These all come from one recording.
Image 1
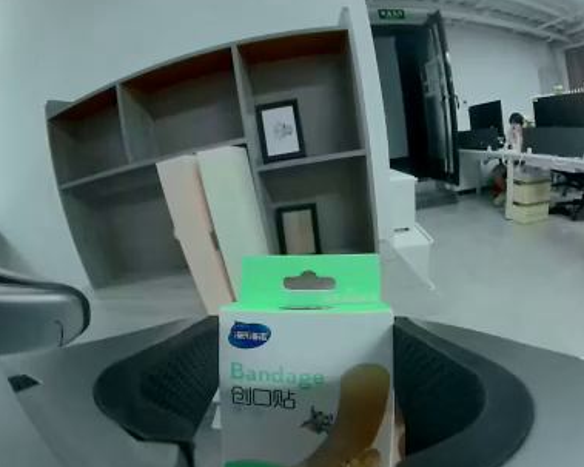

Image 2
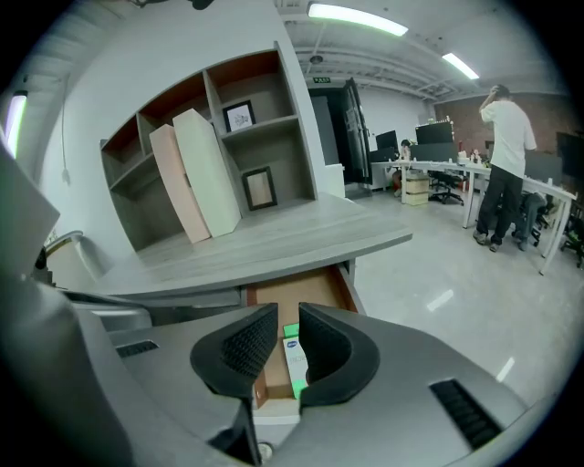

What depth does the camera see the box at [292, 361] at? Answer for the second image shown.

7.1 in

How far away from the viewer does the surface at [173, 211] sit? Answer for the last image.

21.0 in

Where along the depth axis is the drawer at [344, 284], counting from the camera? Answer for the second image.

9.0 in

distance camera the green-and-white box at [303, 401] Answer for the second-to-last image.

3.3 in

